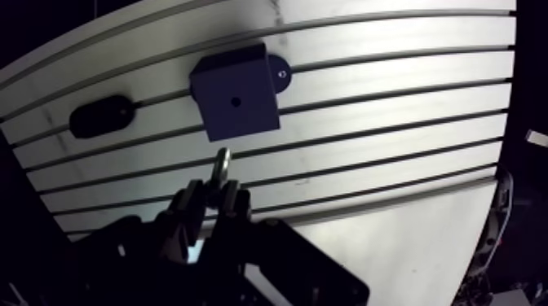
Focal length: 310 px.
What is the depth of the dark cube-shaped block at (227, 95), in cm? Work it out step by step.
Physical size ~ 7.6 cm
Opposite edges: (196, 102), (273, 85)
Size in pixels = sqrt((273 - 196)**2 + (102 - 85)**2) = 79 px
Depth = focal length * physical size / size in pixels = 310 * 7.6 / 79 = 29.8 cm
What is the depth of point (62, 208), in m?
0.46
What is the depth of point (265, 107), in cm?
29.9
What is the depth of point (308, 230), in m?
0.48
